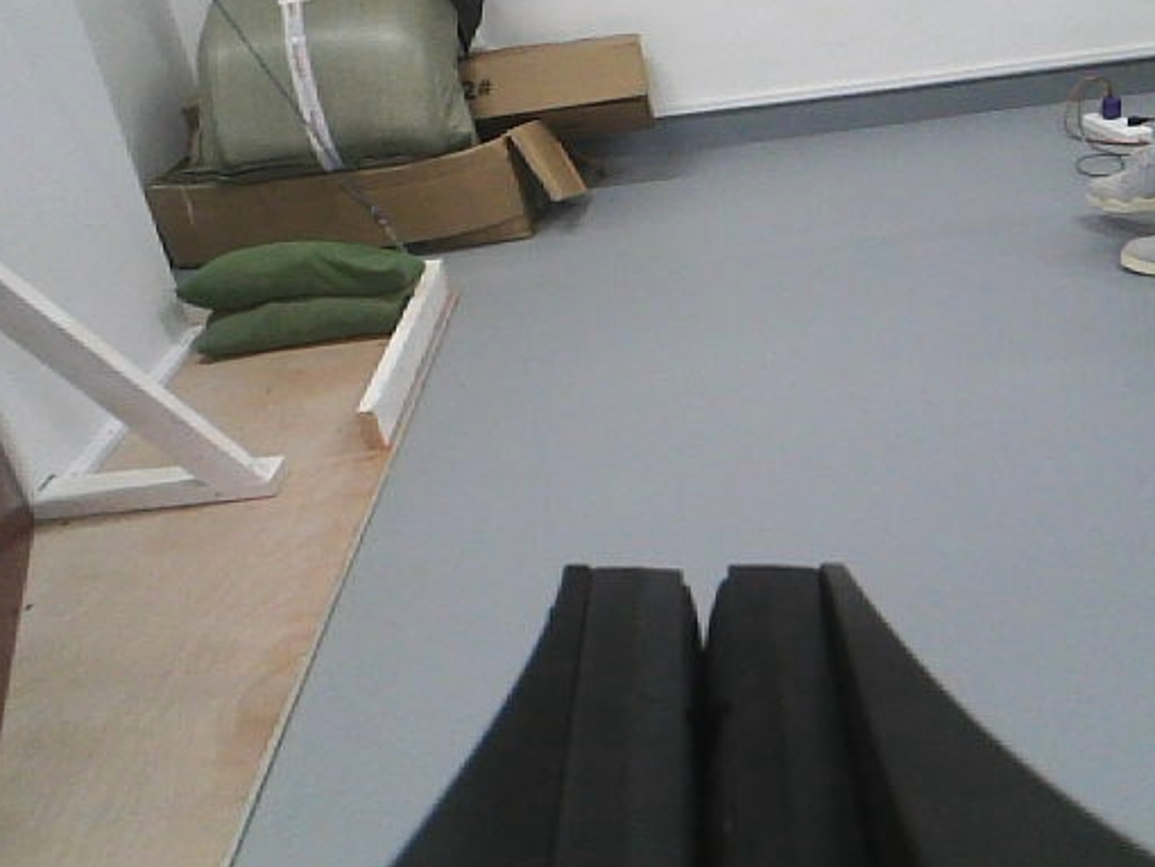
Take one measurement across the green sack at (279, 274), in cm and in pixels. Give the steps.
Actual size ≈ 47.9 cm
Endpoints: (179, 285), (420, 259)
Apparent size = √((420 - 179)² + (285 - 259)²) = 242 px
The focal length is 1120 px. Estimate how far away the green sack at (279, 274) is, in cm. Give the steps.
Distance = focal length × actual size / apparent size = 1120 × 47.9 / 242 = 221.7 cm
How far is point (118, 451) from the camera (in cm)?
203.9
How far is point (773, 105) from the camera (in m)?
3.207
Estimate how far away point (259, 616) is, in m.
1.572
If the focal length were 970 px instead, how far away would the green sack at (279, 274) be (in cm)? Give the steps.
Distance = focal length × actual size / apparent size = 970 × 47.9 / 242 = 192.0 cm
